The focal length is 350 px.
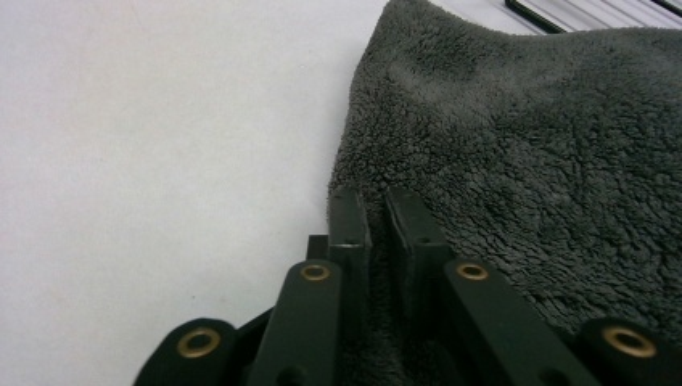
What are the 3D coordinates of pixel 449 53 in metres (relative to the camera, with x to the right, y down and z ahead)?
(0.038, -0.048, 0.120)

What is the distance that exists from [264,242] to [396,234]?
5.3 cm

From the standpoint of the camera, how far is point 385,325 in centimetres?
8.4

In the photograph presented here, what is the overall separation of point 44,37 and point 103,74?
3.4 cm

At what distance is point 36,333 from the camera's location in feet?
0.322

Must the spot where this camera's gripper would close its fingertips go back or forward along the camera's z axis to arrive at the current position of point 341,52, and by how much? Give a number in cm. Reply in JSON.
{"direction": "forward", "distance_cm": 4.8}

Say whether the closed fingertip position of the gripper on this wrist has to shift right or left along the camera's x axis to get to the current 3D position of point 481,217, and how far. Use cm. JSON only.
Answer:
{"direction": "right", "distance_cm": 2.8}

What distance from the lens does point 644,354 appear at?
5.1 centimetres

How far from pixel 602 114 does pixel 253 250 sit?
0.365ft

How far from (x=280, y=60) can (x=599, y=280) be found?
139mm

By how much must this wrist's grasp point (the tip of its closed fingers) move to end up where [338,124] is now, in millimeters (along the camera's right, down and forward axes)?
(-10, -34, 30)

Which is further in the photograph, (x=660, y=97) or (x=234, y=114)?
(x=234, y=114)

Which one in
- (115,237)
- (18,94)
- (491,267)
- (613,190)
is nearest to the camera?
(491,267)

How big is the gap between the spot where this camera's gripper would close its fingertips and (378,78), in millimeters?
44

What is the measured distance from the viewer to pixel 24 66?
0.140 metres

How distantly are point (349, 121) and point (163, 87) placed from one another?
0.278 ft

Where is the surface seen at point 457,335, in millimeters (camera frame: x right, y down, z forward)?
(21, 26, 63)

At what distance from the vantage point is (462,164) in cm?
9.7

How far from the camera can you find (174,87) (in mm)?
142

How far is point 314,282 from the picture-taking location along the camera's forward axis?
6.6 centimetres

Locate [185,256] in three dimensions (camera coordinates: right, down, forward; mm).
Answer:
(-50, 21, 112)

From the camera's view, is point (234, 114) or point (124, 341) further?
point (234, 114)

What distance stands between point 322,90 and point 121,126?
80 millimetres

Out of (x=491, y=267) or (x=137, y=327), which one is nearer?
(x=491, y=267)

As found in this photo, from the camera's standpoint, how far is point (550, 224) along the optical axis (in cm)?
8.9

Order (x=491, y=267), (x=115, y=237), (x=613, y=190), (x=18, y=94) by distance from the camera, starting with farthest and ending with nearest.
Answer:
(x=18, y=94), (x=115, y=237), (x=613, y=190), (x=491, y=267)

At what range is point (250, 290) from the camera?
109 mm
